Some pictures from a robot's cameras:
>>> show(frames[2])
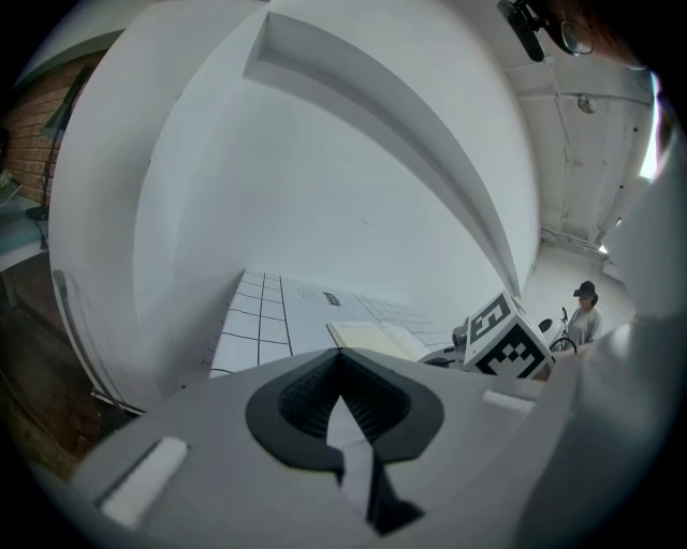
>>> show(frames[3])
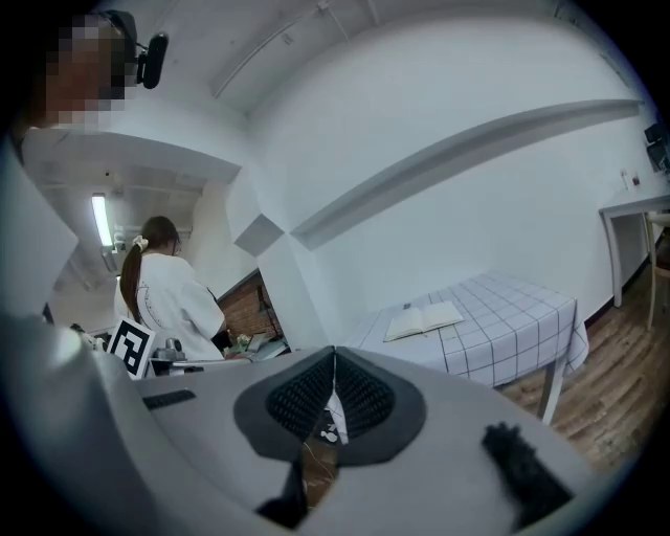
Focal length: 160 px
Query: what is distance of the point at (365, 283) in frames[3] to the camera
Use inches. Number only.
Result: 40.0
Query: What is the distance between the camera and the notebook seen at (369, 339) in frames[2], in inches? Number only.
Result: 14.6
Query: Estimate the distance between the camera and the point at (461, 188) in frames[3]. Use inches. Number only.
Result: 27.5
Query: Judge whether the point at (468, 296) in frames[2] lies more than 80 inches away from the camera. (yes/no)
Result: No.
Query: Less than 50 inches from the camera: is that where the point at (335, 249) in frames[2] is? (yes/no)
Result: Yes.
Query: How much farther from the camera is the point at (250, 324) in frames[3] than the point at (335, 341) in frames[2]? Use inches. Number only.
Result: 54.1
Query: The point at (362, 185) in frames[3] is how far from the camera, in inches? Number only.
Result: 32.9
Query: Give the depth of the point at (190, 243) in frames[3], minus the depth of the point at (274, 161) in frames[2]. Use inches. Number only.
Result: 71.5
